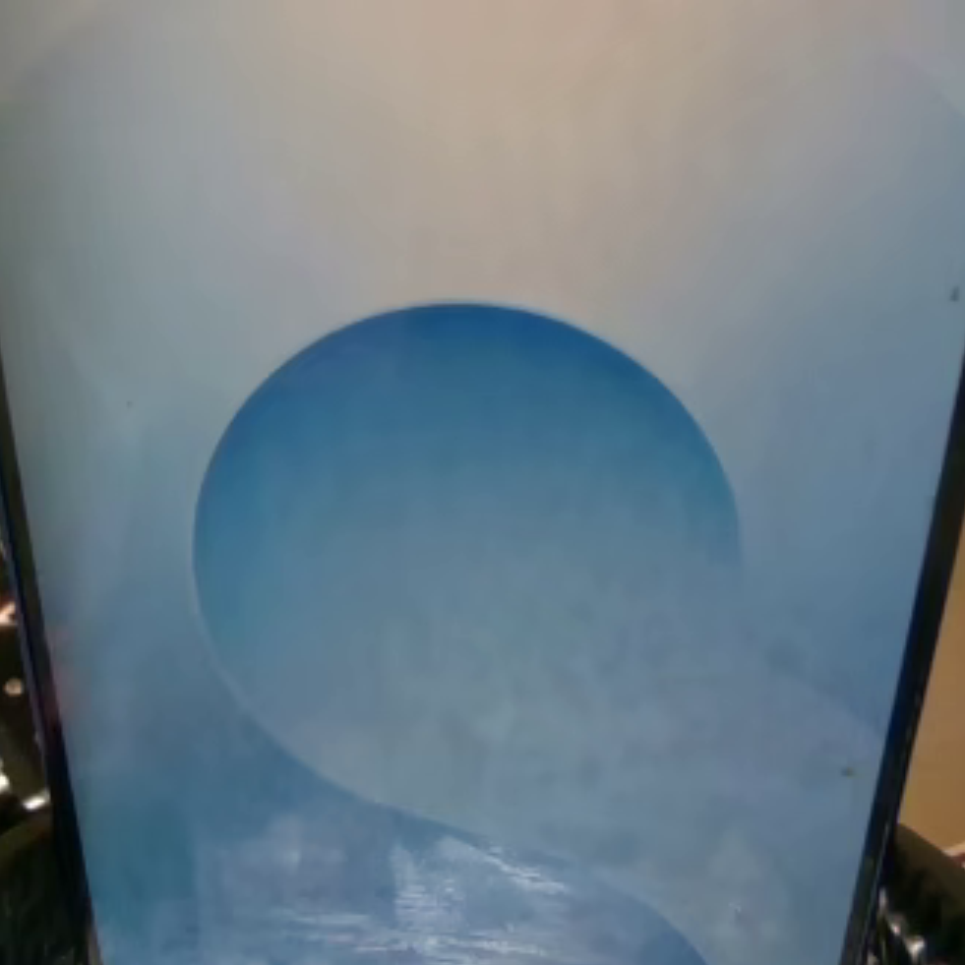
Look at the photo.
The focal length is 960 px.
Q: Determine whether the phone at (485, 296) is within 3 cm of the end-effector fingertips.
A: no
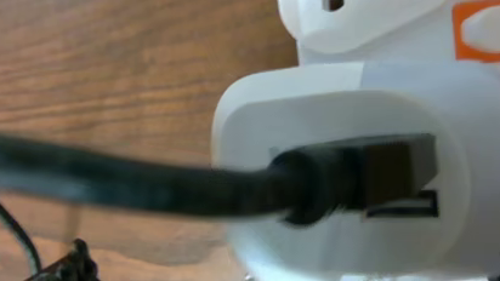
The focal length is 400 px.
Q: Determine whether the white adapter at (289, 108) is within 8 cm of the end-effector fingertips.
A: yes
